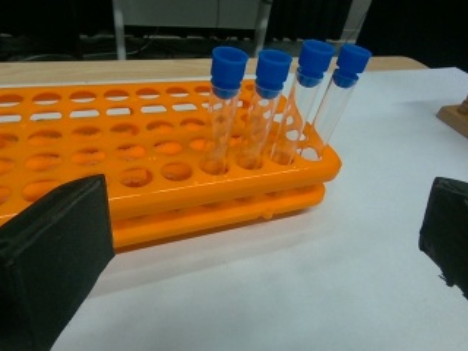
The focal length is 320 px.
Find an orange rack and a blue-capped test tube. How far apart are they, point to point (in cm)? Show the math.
Orange rack: at (19, 139), depth ≈ 18.0 cm
Blue-capped test tube: at (272, 63), depth ≈ 14.4 cm
Difference in the image plane ≈ 14.4 cm
Depth difference = 18.0 − 14.4 = 3.6 cm
Distance = √(difference in the image plane² + depth difference²) = √(14.4² + 3.6²) = 14.8 cm
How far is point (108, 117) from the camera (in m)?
0.21
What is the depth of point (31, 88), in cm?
21.9
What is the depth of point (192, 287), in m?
0.18
